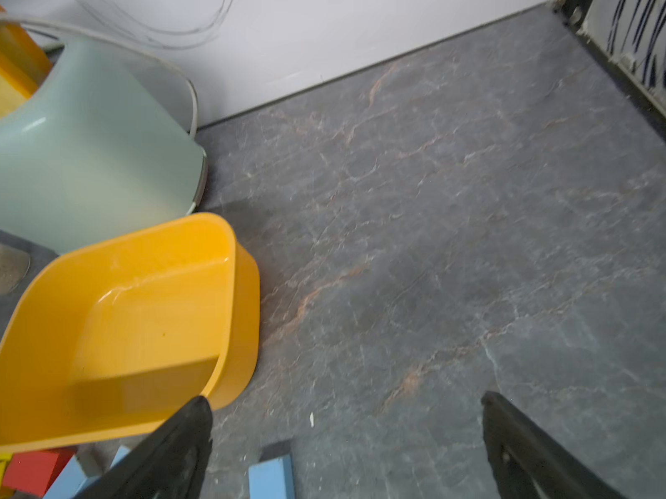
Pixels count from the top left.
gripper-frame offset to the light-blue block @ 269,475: 5.7 cm to the left, 14.5 cm down, 5.2 cm forward
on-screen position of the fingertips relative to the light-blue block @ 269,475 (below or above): above
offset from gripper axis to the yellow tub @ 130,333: 23.6 cm to the left, 12.5 cm down
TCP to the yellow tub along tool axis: 16.8 cm
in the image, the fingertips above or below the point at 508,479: above
